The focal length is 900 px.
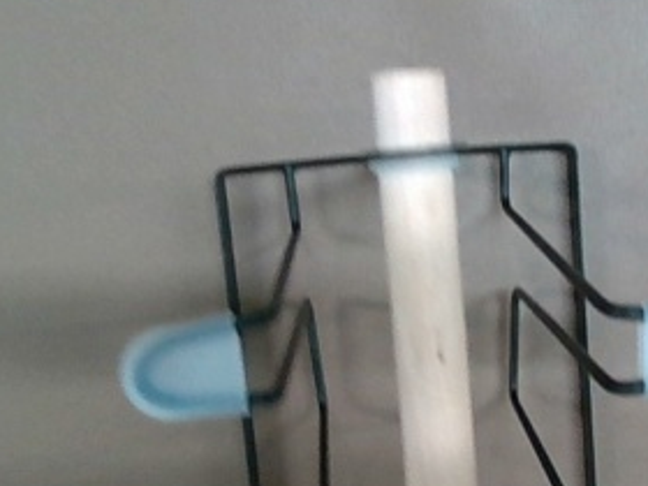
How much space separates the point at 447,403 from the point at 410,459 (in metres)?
0.016

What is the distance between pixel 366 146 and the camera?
0.335 meters

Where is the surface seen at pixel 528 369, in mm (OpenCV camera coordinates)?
(79, 48, 336)

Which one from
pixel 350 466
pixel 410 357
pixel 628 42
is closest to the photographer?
pixel 410 357

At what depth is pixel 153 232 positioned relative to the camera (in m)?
0.344

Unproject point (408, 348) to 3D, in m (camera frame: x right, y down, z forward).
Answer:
(0.019, 0.024, 0.202)

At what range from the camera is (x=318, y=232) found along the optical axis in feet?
1.111

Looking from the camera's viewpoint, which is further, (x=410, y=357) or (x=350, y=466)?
(x=350, y=466)

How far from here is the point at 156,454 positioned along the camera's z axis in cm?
35.2

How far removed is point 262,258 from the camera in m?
0.342

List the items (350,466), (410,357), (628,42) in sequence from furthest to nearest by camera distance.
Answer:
(350,466)
(628,42)
(410,357)

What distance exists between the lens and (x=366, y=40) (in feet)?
1.089

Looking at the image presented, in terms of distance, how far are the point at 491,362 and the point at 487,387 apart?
0.033 ft

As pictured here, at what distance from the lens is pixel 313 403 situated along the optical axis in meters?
0.344

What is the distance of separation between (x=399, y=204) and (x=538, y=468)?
180mm

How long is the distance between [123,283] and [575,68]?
0.609 feet

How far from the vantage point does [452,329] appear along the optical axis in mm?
202

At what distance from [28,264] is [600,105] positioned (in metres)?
0.220

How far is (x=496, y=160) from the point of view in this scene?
1.087 ft

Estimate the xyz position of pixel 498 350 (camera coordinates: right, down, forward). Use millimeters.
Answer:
(67, 41, 337)

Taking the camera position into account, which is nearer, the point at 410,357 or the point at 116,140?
the point at 410,357

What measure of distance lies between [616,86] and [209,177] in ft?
0.508

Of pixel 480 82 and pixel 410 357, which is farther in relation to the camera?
pixel 480 82
